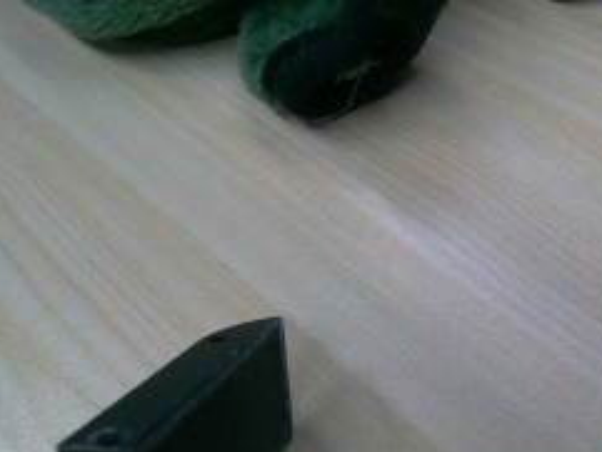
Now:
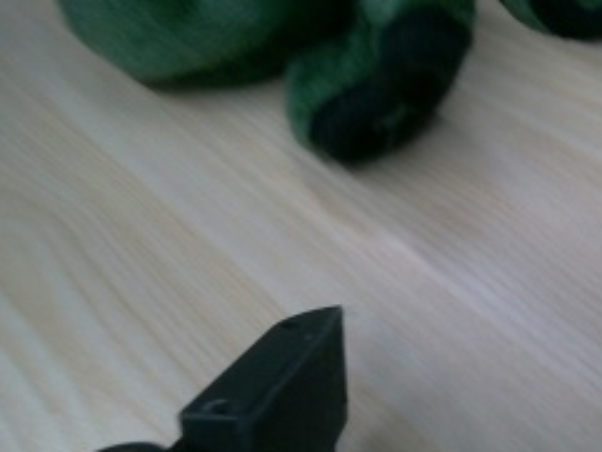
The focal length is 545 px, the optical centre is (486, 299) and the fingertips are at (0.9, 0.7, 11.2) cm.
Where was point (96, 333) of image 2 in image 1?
[28, 304]
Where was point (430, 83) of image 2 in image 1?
[400, 31]
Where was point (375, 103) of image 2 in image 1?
[339, 51]
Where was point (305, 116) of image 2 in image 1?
[260, 60]
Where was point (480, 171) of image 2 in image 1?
[453, 129]
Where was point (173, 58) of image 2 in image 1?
[124, 12]
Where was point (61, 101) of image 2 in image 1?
out of view
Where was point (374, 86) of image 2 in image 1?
[337, 31]
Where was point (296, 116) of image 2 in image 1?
[249, 62]
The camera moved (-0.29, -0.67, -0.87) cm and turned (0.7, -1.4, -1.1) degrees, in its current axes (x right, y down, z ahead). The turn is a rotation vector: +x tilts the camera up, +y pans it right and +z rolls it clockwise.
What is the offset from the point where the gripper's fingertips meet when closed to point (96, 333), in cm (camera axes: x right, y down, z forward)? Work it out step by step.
In image 1: (28, 304)
Lens distortion: small
Without the rotation = (28, 304) rotated by (-0.7, 1.4, 1.1) degrees = (50, 302)
Disparity in x = 50 - 96 = -46 px
Pixels from centre = 50 - 486 = -436 px
Depth = (focal length · move right - pixels from centre · move ahead) / disparity = (545 · (-0.29) - (-436) · (-0.87)) / (-46) = (-158.05 - 379.32) / (-46) = -537.37 / (-46) = 11.7 cm
Right of the camera = (x - centre x) · depth / focal length = (96 - 486) · 11.7 / 545 = -8.4 cm
Down from the camera = (y - centre y) · depth / focal length = (333 - 299) · 11.7 / 545 = 0.7 cm
From the fingertips = (right, down, depth) - fingertips = (-8.4, 0.7, 11.7) - (0.9, 0.7, 11.2) = (-9.3, 0.0, 0.5) cm
Is that point where the fingertips would close? no
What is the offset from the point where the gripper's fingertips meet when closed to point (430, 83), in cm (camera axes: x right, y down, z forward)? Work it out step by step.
In image 1: (400, 31)
Lens distortion: small
Without the rotation = (400, 31) rotated by (-0.7, 1.4, 1.1) degrees = (419, 39)
Disparity in y = 39 - 83 = -44 px
Pixels from centre = 39 - 299 = -260 px
Depth = (focal length · move down - pixels from centre · move ahead) / disparity = (545 · (-0.67) - (-260) · (-0.87)) / (-44) = (-365.15 - 226.2) / (-44) = -591.35 / (-44) = 13.4 cm
Right of the camera = (x - centre x) · depth / focal length = (430 - 486) · 13.4 / 545 = -1.4 cm
Down from the camera = (y - centre y) · depth / focal length = (83 - 299) · 13.4 / 545 = -5.3 cm
From the fingertips = (right, down, depth) - fingertips = (-1.4, -5.3, 13.4) - (0.9, 0.7, 11.2) = (-2.3, -6.0, 2.2) cm
Is that point where the fingertips would close? no
